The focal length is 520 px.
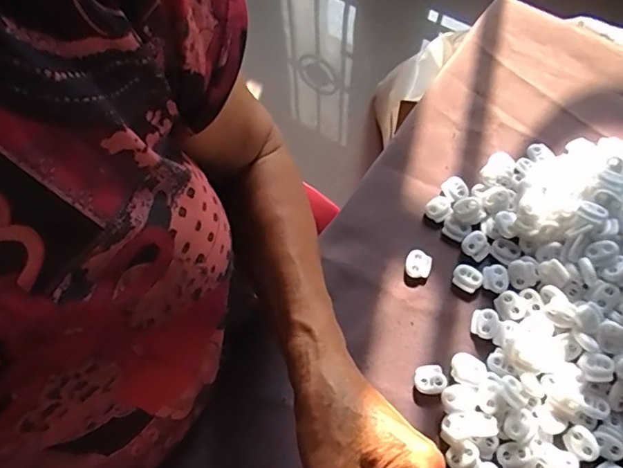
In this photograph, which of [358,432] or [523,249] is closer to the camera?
[358,432]

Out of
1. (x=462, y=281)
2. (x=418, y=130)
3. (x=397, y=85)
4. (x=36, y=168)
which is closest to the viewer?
(x=36, y=168)

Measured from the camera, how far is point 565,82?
1.591 feet

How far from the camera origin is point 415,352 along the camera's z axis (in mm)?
383

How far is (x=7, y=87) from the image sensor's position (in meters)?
0.181

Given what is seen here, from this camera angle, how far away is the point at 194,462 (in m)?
0.356

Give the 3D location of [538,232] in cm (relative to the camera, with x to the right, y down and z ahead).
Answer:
(17.5, -0.1, 40.0)

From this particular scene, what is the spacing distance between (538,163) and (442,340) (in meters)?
0.175

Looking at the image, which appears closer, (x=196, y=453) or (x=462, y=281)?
(x=196, y=453)

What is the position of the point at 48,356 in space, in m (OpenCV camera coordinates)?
(-0.115, 0.054, 0.227)

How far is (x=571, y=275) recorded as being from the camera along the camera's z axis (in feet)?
1.266

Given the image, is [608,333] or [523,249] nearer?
[608,333]

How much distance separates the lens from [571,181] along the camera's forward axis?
41.2 cm

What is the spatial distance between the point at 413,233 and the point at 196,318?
0.206 meters

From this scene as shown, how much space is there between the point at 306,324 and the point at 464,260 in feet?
0.568

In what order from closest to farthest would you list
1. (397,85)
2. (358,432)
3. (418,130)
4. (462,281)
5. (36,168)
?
(36,168)
(358,432)
(462,281)
(418,130)
(397,85)

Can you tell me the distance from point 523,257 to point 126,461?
31.5cm

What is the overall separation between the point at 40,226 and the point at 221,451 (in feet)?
0.728

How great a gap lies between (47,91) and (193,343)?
159 millimetres

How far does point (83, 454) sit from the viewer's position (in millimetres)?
282

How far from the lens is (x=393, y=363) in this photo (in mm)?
379

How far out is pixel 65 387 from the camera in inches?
9.45

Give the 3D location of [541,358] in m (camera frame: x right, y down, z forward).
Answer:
(0.164, 0.088, 0.370)
